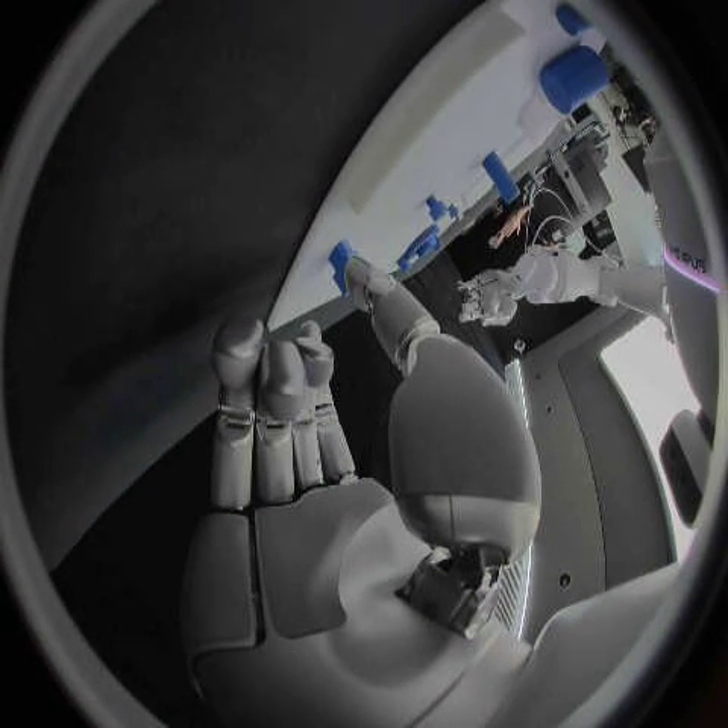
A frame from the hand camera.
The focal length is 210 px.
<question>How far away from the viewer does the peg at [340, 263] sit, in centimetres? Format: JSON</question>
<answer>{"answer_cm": 12.9}</answer>
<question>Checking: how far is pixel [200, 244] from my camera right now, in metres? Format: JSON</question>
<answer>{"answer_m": 0.061}</answer>
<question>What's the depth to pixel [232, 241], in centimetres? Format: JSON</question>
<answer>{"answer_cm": 7.3}</answer>
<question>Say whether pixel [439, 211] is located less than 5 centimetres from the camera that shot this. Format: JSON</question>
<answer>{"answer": false}</answer>
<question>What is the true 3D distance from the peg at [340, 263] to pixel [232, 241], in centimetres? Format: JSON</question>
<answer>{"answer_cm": 7.1}</answer>
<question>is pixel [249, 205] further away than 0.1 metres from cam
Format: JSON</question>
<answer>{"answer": false}</answer>
